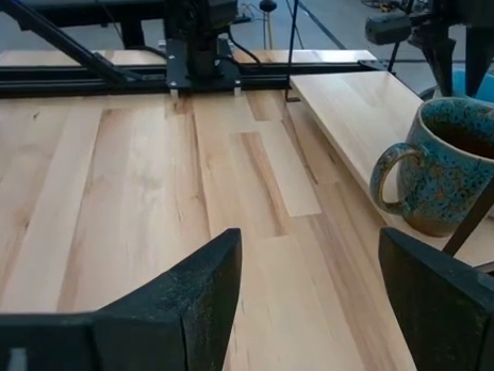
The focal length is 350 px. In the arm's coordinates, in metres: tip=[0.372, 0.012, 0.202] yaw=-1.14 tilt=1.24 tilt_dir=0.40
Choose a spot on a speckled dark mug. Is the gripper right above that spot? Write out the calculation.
Speckled dark mug: at (465, 135)
Spot straight below the gripper: below the image
Offset right in the image ≈ 0.181 m
Offset up in the image ≈ 0.218 m
Image right, in the arm's axes = (cos(yaw), sin(yaw)) = (cos(-1.14), sin(-1.14)) = (0.418, -0.909)
Image up, in the arm's axes = (-sin(yaw), cos(yaw)) = (0.909, 0.418)
Move = offset right × image right + offset up × image up = 0.181 × (0.418, -0.909) + 0.218 × (0.909, 0.418) = (0.274, -0.073) m
New position = tip + move = (0.372, 0.012) + (0.274, -0.073) = (0.646, -0.061) m
Distance to move = √(0.274² + (-0.073)²) = 0.284 m
Lined up (within 0.02 m)? 0.284 ≥ 0.02, so no
